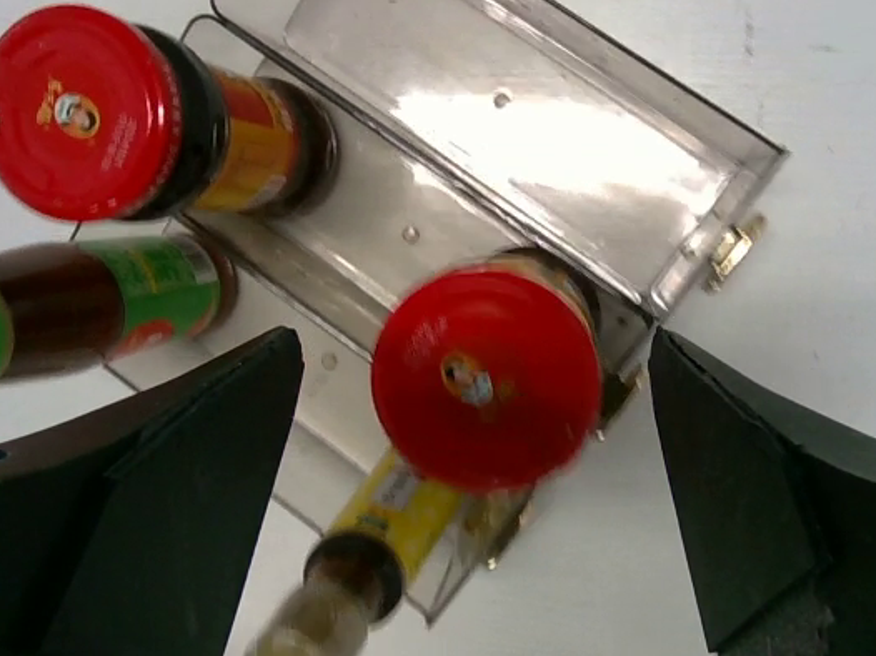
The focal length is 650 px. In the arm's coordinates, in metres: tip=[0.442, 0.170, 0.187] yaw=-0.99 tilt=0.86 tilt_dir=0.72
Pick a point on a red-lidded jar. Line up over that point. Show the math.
Red-lidded jar: at (107, 122)
Where the gripper would land: (496, 329)
Offset right in the image ~ -0.118 m
Offset up in the image ~ 0.059 m
Image right, in the arm's axes = (cos(yaw), sin(yaw)) = (cos(-0.99), sin(-0.99)) = (0.549, -0.836)
Image up, in the arm's axes = (-sin(yaw), cos(yaw)) = (0.836, 0.549)
Move = offset right * image right + offset up * image up = -0.118 * (0.549, -0.836) + 0.059 * (0.836, 0.549) = (-0.015, 0.131) m
New position = tip + move = (0.442, 0.170) + (-0.015, 0.131) = (0.427, 0.301) m
Distance to move = sqrt((-0.015)**2 + 0.131**2) = 0.132 m
Lined up to begin with (within 0.02 m)? 0.132 >= 0.02, so no
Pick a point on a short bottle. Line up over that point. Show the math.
Short bottle: at (55, 308)
Where the gripper would land: (496, 329)
Offset right in the image ~ -0.160 m
Offset up in the image ~ 0.000 m
Image right, in the arm's axes = (cos(yaw), sin(yaw)) = (cos(-0.99), sin(-0.99)) = (0.549, -0.836)
Image up, in the arm's axes = (-sin(yaw), cos(yaw)) = (0.836, 0.549)
Move = offset right * image right + offset up * image up = -0.160 * (0.549, -0.836) + 0.000 * (0.836, 0.549) = (-0.088, 0.134) m
New position = tip + move = (0.442, 0.170) + (-0.088, 0.134) = (0.354, 0.304) m
Distance to move = sqrt((-0.088)**2 + 0.134**2) = 0.160 m
Lined up to begin with (within 0.02 m)? 0.160 >= 0.02, so no
